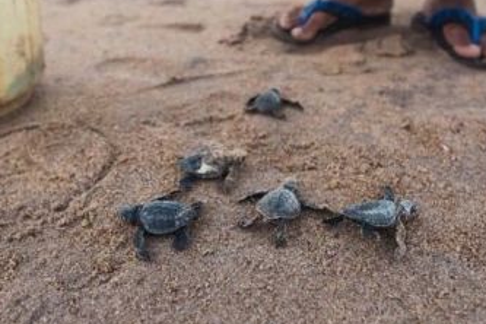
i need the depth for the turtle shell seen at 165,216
Looks like 15.9 in.

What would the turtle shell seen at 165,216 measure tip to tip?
Around 1.7 in long.

